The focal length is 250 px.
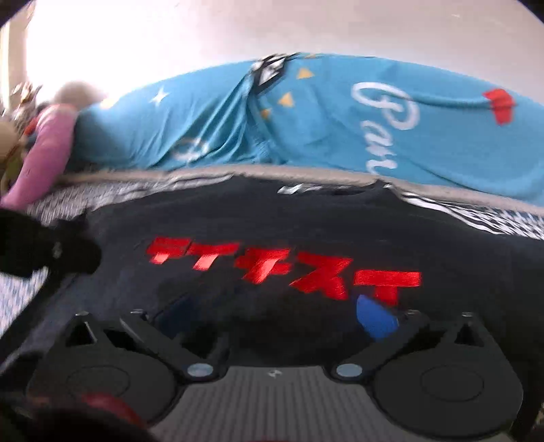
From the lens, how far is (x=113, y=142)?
1.389 ft

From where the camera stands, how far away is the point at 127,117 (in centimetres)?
39.4

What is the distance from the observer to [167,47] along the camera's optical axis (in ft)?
1.268

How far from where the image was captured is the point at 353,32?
0.959 feet

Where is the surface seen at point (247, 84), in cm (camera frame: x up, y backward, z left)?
(21.0, -30.6, 3.7)

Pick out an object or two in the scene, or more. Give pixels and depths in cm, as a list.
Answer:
- T-shirt (305, 224): 21.1 cm

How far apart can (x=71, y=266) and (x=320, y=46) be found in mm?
459

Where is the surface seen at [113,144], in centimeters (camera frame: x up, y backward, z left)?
(19.1, -42.5, 33.3)

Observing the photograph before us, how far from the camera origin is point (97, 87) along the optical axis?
48.1 centimetres

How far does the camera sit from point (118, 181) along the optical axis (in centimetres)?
39.3

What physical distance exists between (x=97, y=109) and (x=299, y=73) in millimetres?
468

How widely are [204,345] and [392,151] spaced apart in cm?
28.9

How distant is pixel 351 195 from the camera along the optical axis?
0.243m

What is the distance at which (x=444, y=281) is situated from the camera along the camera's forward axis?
0.479 feet

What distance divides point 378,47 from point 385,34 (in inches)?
1.14

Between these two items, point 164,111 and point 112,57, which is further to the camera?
point 112,57

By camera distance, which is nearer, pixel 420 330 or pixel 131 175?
pixel 420 330

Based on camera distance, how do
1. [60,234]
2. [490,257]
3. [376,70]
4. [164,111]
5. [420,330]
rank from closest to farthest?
1. [420,330]
2. [490,257]
3. [60,234]
4. [376,70]
5. [164,111]
